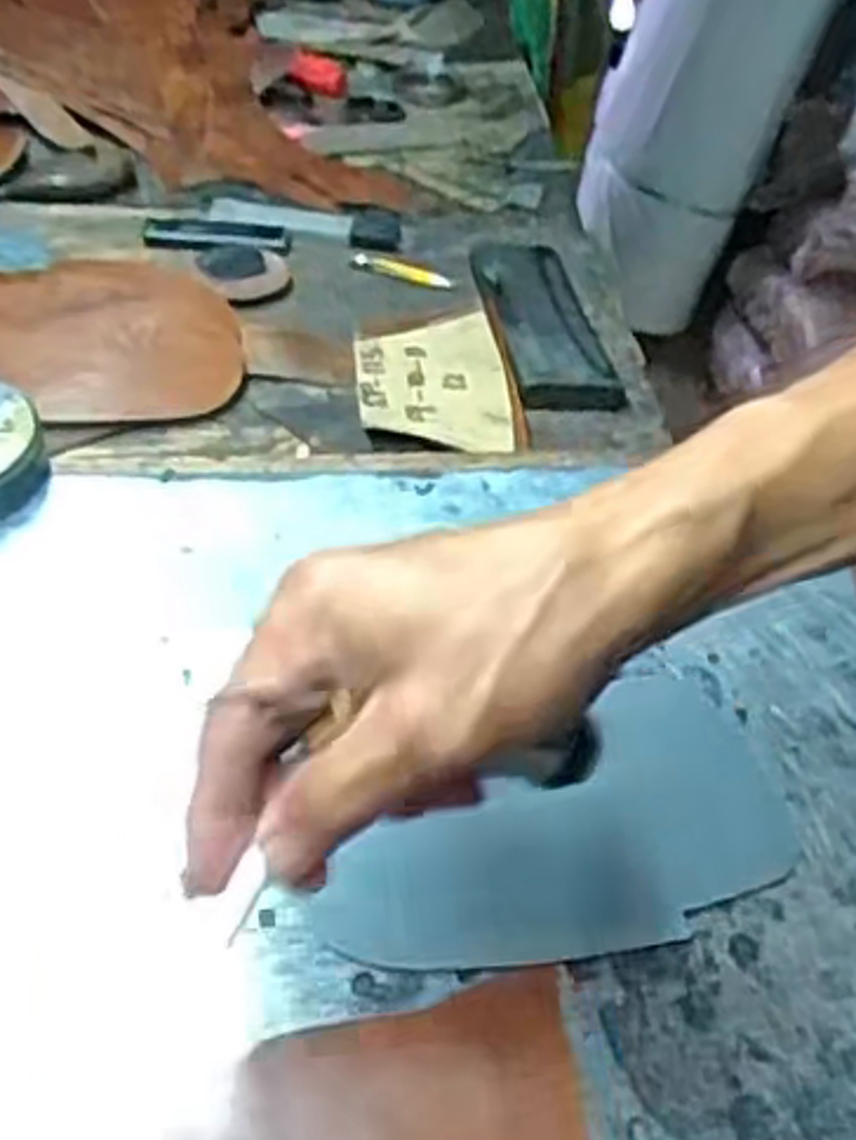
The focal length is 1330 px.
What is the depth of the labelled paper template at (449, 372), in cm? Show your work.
Edge pixels: (355, 394), (516, 395)
True span ≈ 8.0 cm
Apparent span = √((516 - 355)² + (395 - 394)²) = 161 px
Distance = focal length × true span / apparent span = 1330 × 8.0 / 161 = 66.1 cm
